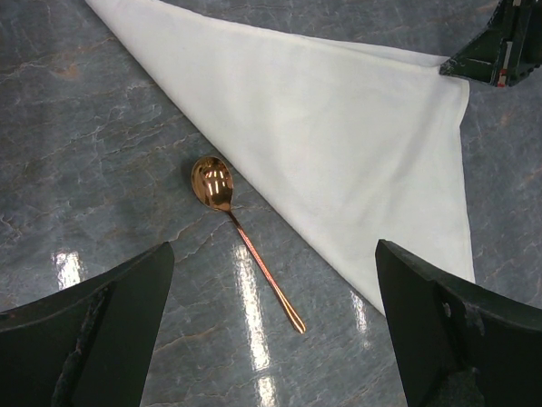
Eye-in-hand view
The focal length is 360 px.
1. Depth reading at pixel [97, 151]?
I'd say 31.9 cm.
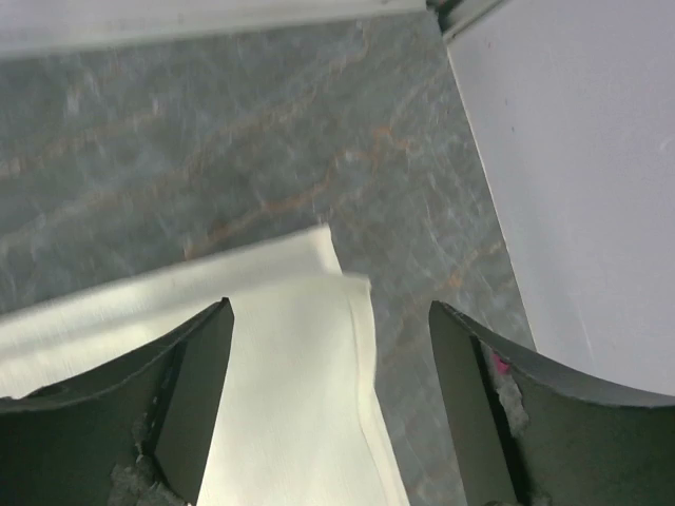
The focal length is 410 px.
2. Depth reading at pixel [545, 159]?
I'd say 27.4 cm.
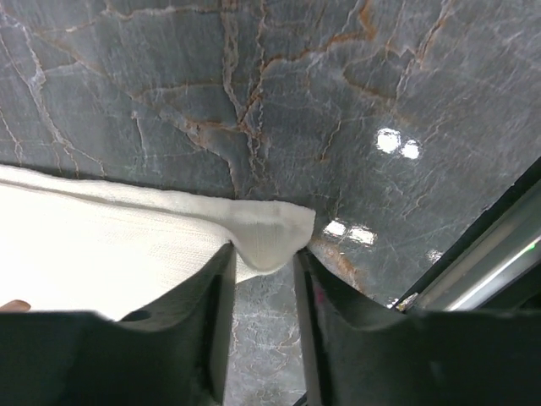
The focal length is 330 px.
3. Depth reading at pixel [138, 91]?
I'd say 11.3 cm.
